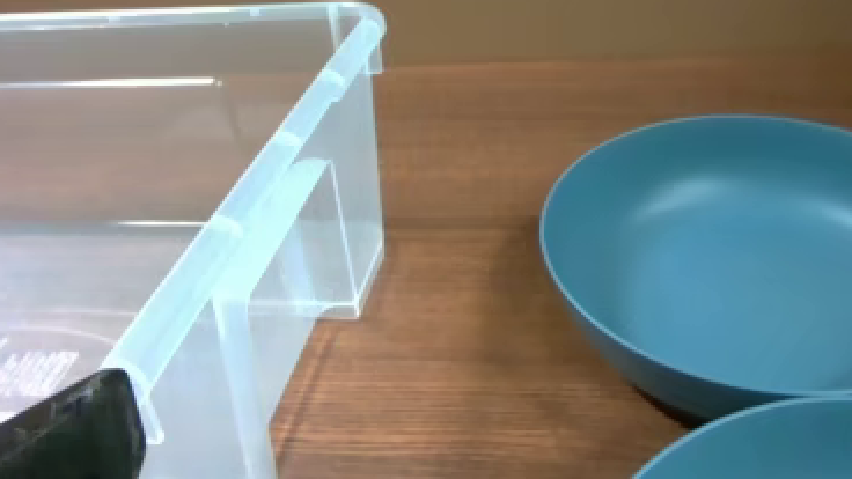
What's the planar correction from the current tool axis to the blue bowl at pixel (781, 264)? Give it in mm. Right by 133 mm, then down by 149 mm
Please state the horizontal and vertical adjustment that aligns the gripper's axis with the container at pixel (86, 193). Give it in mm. Left by 259 mm, then down by 145 mm
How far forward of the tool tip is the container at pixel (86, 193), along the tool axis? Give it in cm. 31.5 cm
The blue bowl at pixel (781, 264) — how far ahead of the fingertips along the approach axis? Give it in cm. 25.1 cm
